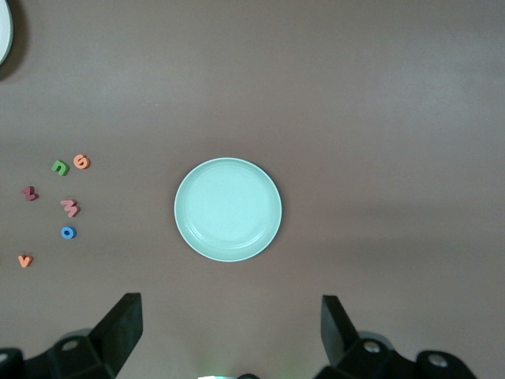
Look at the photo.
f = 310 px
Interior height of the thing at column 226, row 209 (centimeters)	1.6
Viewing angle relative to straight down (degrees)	11
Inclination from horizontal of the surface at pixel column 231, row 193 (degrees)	2
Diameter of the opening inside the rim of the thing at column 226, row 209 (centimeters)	18.8
